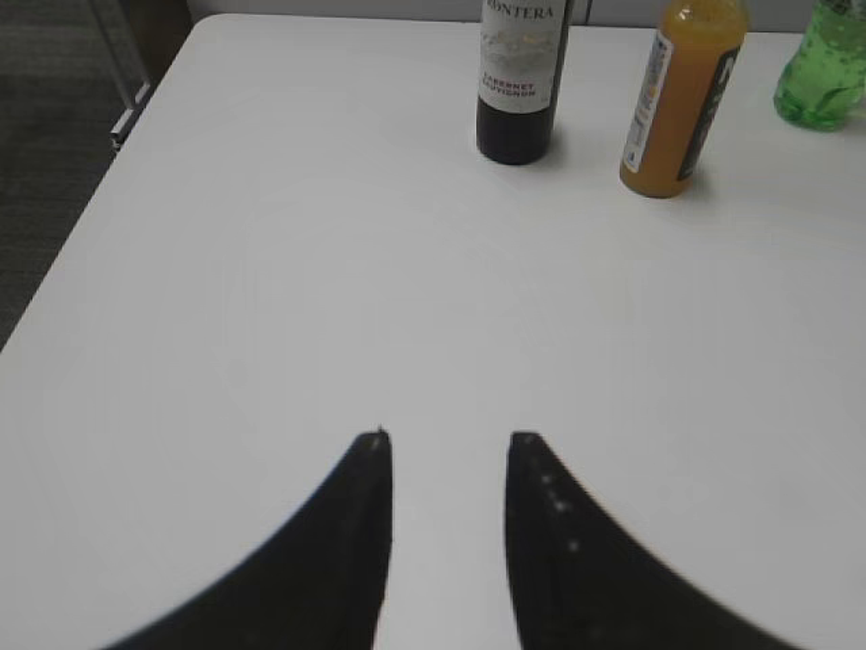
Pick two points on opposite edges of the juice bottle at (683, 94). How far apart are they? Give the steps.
Physical size ≈ 4.7 cm
Opposite edges: (645, 80), (717, 107)
Size in the image = √((717 − 645)² + (107 − 80)²) = 77 px
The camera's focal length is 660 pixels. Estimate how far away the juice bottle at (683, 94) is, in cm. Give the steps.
Depth = focal length × physical size ÷ size in the image = 660 × 4.7 ÷ 77 = 40.3 cm
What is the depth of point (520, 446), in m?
0.11
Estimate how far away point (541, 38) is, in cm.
41.7
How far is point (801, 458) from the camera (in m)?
0.34
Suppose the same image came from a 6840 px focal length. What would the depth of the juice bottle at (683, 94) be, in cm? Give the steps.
Depth = focal length × physical size ÷ size in the image = 6840 × 4.7 ÷ 77 = 417.5 cm
